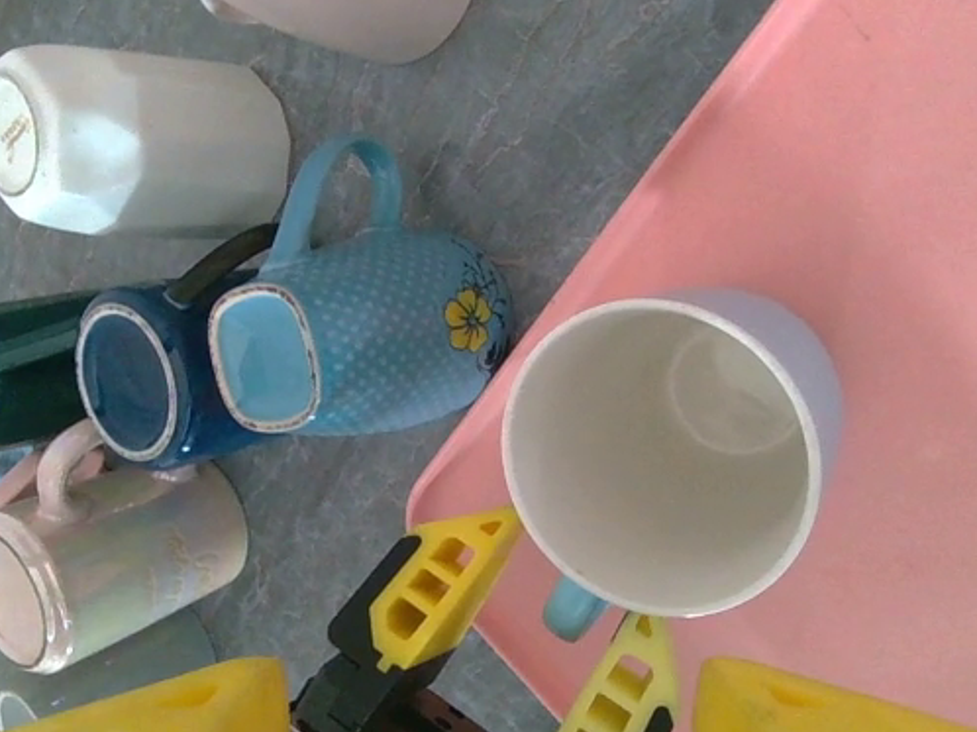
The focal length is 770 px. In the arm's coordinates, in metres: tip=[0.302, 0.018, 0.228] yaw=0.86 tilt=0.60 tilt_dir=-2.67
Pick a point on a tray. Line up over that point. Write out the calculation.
Tray: at (952, 236)
Going straight down, the gripper lands at: (816, 387)
Gap right in the image ≈ 0.035 m
Gap up in the image ≈ 0.053 m
Image right, in the arm's axes = (cos(yaw), sin(yaw)) = (cos(0.86), sin(0.86)) = (0.652, 0.758)
Image up, in the arm's axes = (-sin(yaw), cos(yaw)) = (-0.758, 0.652)
Move = gap right * image right + gap up * image up = 0.035 * (0.652, 0.758) + 0.053 * (-0.758, 0.652) = (-0.017, 0.061) m
Target = tip + move = (0.302, 0.018) + (-0.017, 0.061) = (0.285, 0.079) m
Distance to move = sqrt((-0.017)^2 + 0.061^2) = 0.063 m
Lined up to begin with (within 0.02 m)? 0.063 >= 0.02, so no
